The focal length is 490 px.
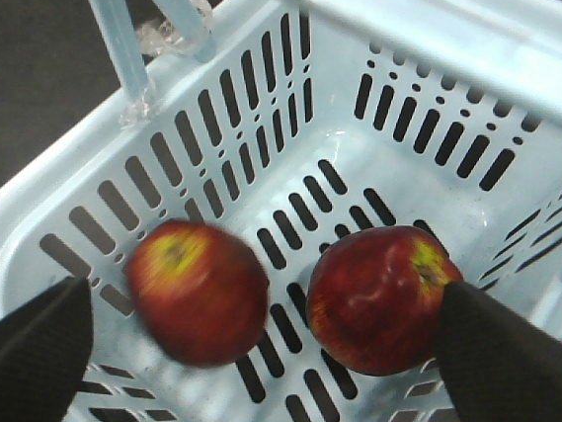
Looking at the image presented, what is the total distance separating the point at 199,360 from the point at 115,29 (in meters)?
0.164

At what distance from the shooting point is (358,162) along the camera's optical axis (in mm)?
360

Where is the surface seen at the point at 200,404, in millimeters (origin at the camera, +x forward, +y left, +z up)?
(293, 47, -114)

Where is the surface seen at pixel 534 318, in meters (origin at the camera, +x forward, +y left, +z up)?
(0.187, -0.094, -0.040)

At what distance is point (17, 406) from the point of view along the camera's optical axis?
8.7 centimetres

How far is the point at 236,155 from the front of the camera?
0.295 metres

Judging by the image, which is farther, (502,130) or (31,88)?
(31,88)

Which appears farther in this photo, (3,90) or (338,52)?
(3,90)

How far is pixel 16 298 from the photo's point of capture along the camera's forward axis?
19.1cm

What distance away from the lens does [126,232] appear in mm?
248

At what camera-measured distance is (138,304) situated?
0.249 metres

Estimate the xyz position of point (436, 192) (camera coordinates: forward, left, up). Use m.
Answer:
(0.356, -0.111, 0.014)

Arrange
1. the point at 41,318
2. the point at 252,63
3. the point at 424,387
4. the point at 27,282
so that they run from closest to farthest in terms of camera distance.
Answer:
the point at 41,318, the point at 27,282, the point at 252,63, the point at 424,387

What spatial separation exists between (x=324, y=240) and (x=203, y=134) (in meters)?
0.123

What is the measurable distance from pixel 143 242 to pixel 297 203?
0.419ft

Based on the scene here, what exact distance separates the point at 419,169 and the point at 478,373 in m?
0.264

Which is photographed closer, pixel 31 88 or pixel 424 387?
pixel 424 387

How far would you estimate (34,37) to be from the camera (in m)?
0.431

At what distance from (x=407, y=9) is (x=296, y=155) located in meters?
0.235

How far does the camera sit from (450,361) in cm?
11.7

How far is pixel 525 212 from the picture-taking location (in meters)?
0.313

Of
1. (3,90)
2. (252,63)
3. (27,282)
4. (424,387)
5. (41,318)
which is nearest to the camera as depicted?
(41,318)

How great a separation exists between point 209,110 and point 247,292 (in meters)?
0.097
